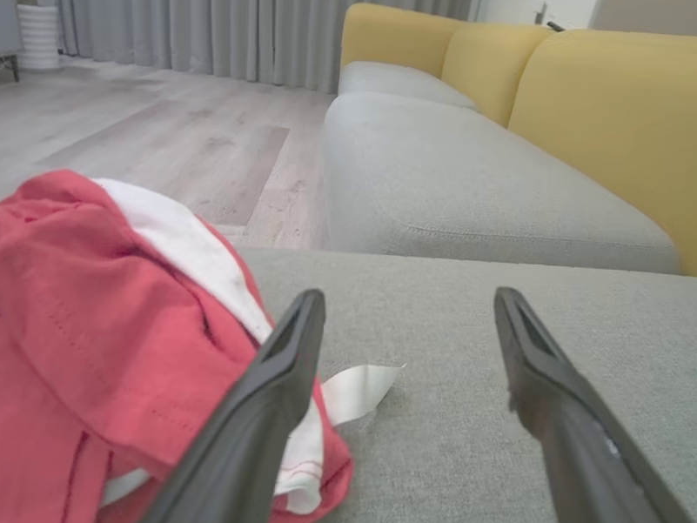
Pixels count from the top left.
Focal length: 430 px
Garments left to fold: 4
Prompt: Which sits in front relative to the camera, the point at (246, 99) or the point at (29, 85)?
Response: the point at (29, 85)

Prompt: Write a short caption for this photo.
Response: Gripper above crumpled clothing on a sofa

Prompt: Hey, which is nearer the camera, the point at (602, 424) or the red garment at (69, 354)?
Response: the point at (602, 424)

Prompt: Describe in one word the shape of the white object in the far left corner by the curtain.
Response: Cylindrical

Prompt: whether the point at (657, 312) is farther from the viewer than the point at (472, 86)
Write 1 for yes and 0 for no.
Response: 0

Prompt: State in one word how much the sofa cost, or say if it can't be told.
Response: Unknown

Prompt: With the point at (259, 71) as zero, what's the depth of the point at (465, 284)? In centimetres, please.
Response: roughly -303.2 cm

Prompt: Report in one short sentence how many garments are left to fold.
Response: There are 4 garments left to fold.

